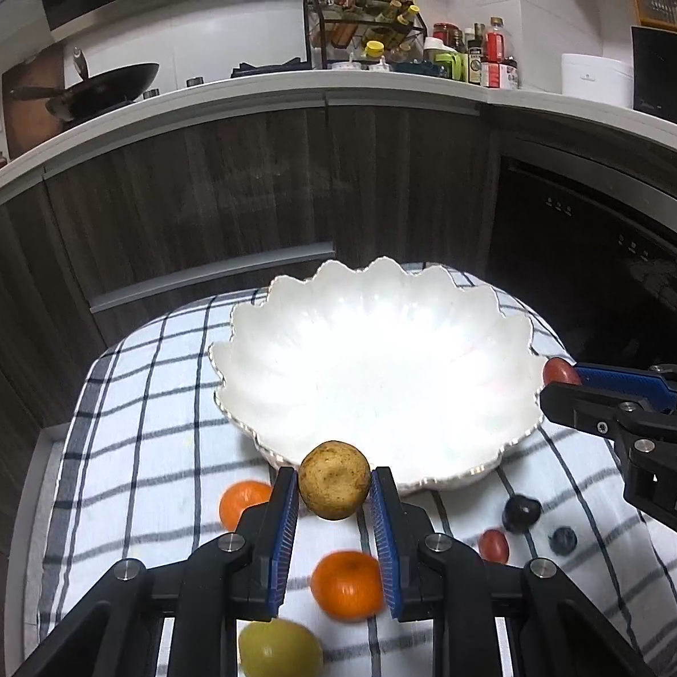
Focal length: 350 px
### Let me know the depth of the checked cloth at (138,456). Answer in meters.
about 0.278 meters

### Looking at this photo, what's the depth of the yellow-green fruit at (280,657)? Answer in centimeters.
about 13.5 centimeters

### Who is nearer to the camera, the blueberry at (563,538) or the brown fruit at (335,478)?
the brown fruit

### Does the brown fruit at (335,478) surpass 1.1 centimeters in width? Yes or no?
yes

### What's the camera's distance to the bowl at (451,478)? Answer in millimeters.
about 187 millimeters

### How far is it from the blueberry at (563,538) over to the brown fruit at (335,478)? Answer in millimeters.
about 195 millimeters

